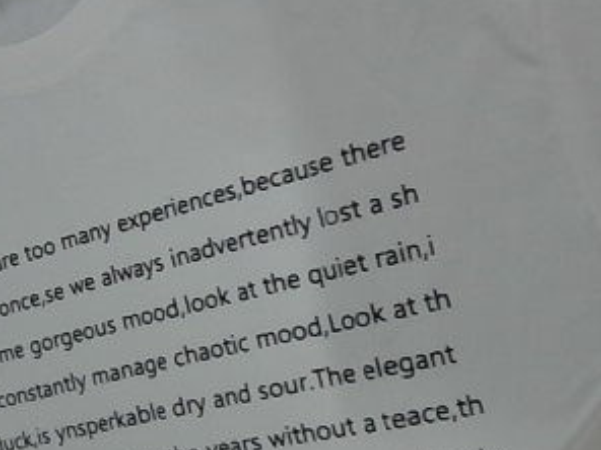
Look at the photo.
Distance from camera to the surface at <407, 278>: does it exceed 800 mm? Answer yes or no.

No

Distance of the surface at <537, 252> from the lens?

About 366 mm from the camera.

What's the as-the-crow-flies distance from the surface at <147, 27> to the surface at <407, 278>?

approx 170 mm

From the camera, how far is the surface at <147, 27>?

Its depth is about 440 mm.

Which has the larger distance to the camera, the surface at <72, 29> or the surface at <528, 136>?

The surface at <72, 29> sits farther back.

